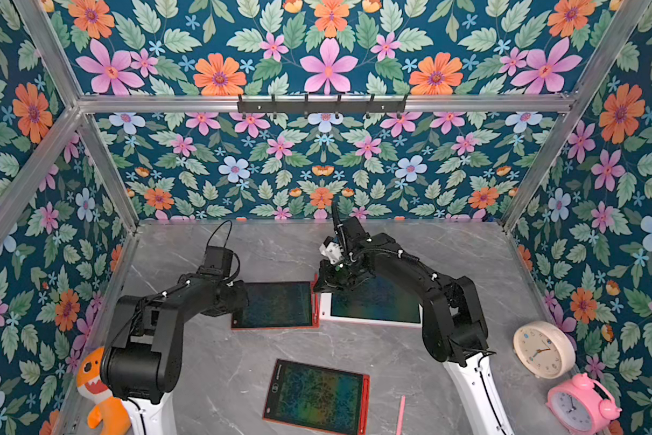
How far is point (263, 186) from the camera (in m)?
1.17
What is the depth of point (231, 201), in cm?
120.9
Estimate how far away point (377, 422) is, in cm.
85.3
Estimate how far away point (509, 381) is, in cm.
90.5
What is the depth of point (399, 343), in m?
0.97
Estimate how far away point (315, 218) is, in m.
1.26
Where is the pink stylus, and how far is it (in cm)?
(399, 425), 84.5 cm
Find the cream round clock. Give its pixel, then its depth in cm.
(545, 350), 87.1 cm
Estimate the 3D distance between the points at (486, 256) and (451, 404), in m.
0.47
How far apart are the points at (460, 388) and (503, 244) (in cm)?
65.1
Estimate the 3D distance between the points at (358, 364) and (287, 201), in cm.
53.5
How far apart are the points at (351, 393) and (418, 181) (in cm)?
63.8
